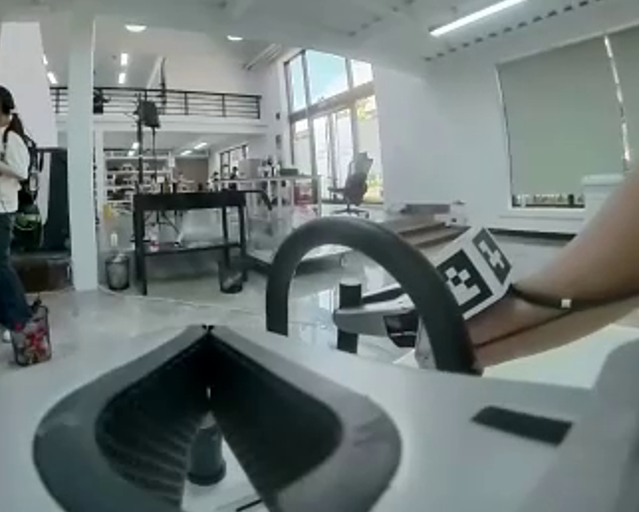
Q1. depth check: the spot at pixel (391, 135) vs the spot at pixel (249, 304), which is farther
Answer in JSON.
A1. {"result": "spot at pixel (391, 135)"}

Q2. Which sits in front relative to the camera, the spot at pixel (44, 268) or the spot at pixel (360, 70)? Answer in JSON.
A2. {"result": "spot at pixel (44, 268)"}

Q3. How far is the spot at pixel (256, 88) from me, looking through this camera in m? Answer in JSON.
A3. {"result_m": 5.24}

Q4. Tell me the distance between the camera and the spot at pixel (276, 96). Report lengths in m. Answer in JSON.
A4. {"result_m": 5.24}

